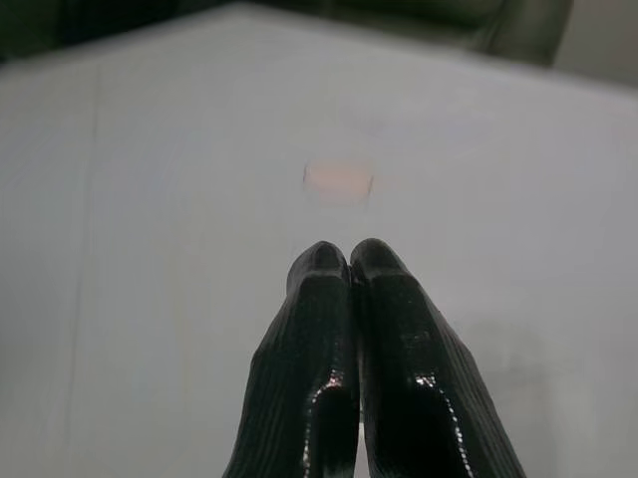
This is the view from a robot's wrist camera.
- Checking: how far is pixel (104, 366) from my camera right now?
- approx. 6.2 inches
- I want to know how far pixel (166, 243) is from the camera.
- approx. 8.4 inches
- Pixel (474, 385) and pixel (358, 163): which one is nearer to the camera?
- pixel (474, 385)
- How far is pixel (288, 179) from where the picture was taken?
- approx. 10.8 inches
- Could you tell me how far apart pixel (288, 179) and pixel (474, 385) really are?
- approx. 8.9 inches
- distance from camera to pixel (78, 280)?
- approx. 7.5 inches
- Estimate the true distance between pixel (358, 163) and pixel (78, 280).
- approx. 7.6 inches
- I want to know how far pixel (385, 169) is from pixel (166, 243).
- approx. 6.3 inches
